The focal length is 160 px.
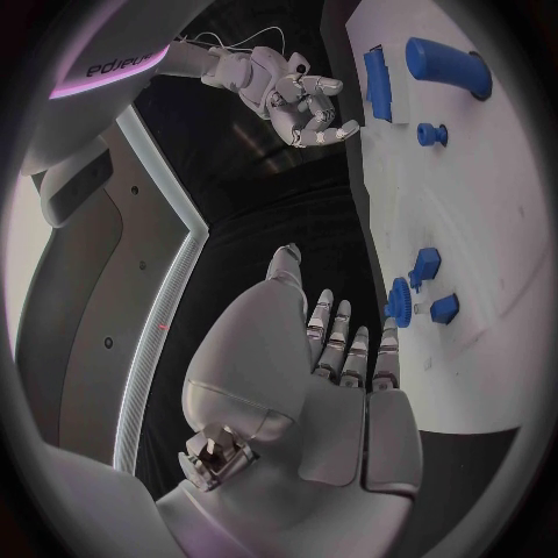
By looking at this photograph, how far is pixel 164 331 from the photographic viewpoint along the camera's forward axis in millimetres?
1088

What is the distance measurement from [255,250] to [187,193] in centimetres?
102.5

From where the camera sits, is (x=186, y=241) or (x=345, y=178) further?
(x=186, y=241)

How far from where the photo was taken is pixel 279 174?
124.6 cm

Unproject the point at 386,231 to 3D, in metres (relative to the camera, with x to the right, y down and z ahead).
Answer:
(0.191, -0.071, 0.240)

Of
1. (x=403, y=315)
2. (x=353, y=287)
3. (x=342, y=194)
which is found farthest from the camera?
(x=342, y=194)

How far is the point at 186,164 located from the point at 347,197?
4.897ft

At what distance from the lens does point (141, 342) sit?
95.3cm

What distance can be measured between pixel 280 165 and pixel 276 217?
0.382 m

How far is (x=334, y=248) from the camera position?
803 millimetres

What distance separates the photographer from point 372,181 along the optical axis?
0.803 feet

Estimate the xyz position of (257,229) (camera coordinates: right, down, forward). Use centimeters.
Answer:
(-18.2, -33.1, 122.8)

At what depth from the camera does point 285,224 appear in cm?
109.6

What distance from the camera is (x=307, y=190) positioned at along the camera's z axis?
4.189 feet

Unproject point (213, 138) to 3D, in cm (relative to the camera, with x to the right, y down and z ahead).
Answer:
(-57.9, -98.8, 107.9)

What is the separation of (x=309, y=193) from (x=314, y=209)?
20.9 cm

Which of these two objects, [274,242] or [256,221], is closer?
[274,242]

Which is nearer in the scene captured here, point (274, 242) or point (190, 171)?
point (274, 242)

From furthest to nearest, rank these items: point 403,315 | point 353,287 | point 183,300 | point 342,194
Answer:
1. point 183,300
2. point 342,194
3. point 353,287
4. point 403,315

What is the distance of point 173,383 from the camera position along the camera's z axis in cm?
79.6

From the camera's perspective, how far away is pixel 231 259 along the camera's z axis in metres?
1.166

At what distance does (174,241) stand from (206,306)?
73.9 cm

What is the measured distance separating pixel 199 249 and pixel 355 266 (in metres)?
1.452
